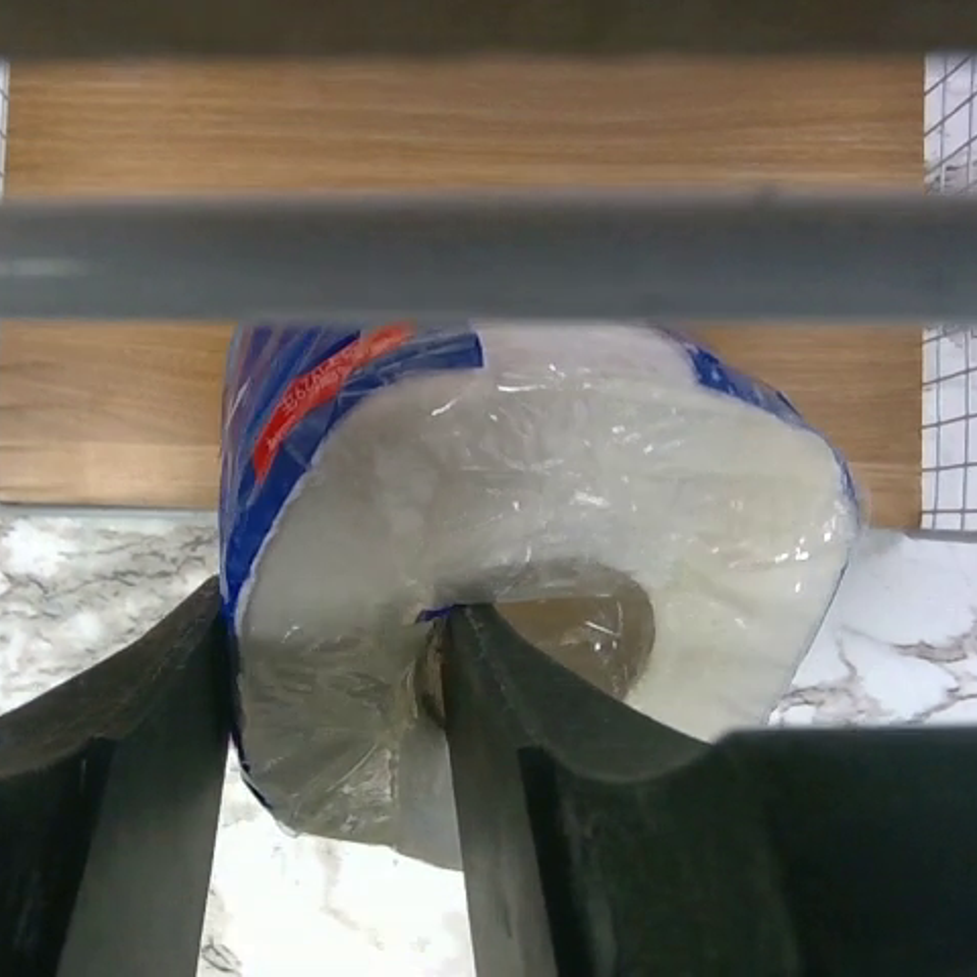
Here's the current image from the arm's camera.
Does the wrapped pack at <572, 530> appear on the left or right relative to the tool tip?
right
